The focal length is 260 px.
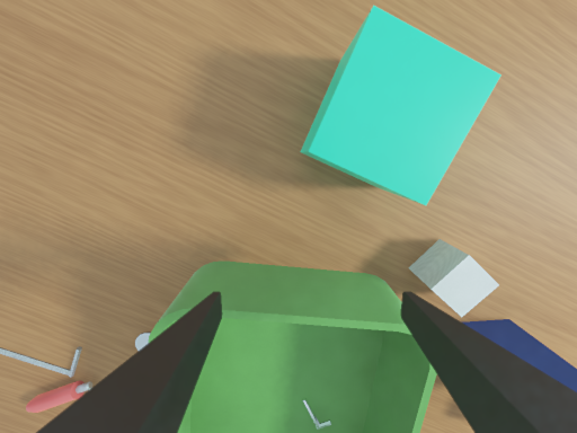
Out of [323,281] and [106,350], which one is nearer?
[323,281]

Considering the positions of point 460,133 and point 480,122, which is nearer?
point 460,133

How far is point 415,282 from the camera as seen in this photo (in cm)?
18.9

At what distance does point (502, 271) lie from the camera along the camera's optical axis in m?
0.19

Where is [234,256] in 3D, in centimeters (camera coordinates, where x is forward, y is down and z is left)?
(18.2, 2.8, 3.8)

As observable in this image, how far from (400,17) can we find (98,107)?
0.19m

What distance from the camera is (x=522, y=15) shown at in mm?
149

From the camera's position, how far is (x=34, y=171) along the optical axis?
6.54 inches

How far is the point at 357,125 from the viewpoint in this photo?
0.351ft

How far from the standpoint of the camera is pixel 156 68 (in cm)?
15.3

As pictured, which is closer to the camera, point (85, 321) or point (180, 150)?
point (180, 150)

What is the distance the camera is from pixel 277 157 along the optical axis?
16.6 cm

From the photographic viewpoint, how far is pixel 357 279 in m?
0.18

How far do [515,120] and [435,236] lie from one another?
0.09 meters

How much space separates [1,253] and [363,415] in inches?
11.77

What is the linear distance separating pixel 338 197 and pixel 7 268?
23.7 cm

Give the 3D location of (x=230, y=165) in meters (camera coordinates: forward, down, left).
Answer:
(0.167, -0.033, 0.038)

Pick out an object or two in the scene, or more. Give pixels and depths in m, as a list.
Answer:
- plug [58, 396]: 0.195 m
- hex key [313, 416]: 0.210 m
- cube [398, 107]: 0.105 m
- bin [300, 358]: 0.200 m
